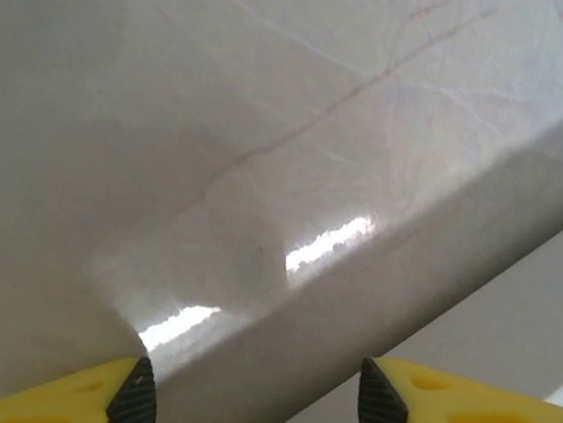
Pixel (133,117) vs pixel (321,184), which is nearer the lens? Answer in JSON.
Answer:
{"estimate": "pixel (133,117)"}
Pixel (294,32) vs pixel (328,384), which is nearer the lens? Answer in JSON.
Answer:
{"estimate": "pixel (294,32)"}
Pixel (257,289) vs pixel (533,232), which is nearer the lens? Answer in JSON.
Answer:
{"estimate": "pixel (257,289)"}
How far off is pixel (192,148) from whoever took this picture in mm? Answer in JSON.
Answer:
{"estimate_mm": 82}
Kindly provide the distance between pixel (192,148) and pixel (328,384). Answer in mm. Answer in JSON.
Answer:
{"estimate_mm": 69}
